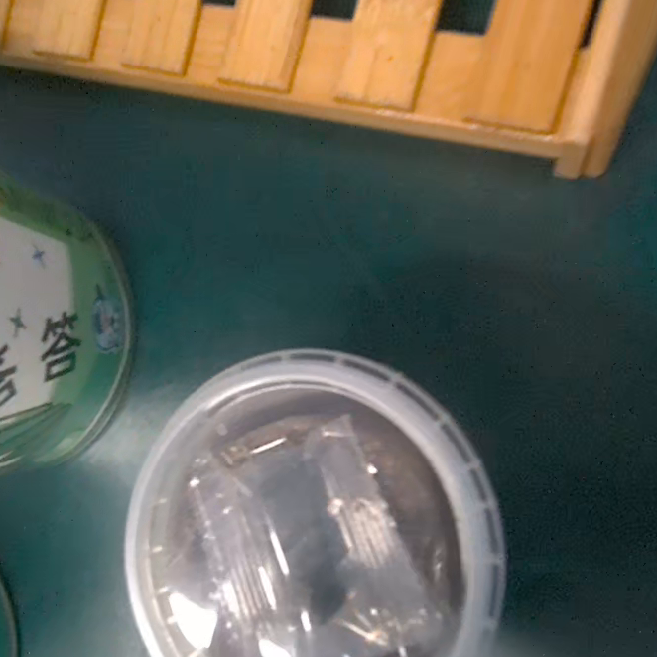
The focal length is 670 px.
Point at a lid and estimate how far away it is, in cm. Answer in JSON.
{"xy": [315, 525], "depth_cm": 12.3}
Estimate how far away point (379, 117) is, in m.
0.17
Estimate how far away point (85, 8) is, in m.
0.19
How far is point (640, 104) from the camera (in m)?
0.16
